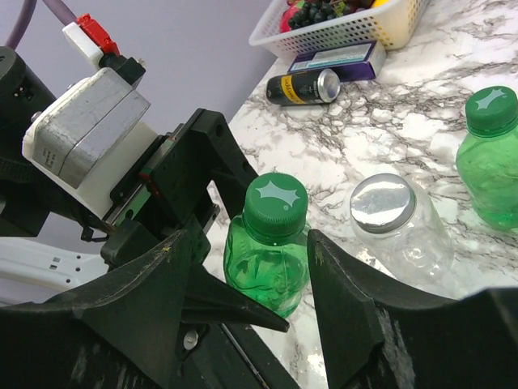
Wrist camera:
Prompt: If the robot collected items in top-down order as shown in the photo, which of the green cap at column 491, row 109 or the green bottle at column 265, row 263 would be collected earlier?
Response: the green cap

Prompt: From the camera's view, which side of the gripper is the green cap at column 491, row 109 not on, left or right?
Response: left

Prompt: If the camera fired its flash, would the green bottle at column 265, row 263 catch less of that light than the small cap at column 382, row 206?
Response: no

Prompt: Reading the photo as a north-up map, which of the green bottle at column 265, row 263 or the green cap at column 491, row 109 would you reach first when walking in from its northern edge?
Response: the green cap

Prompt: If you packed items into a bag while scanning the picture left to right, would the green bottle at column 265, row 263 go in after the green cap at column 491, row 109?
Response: no

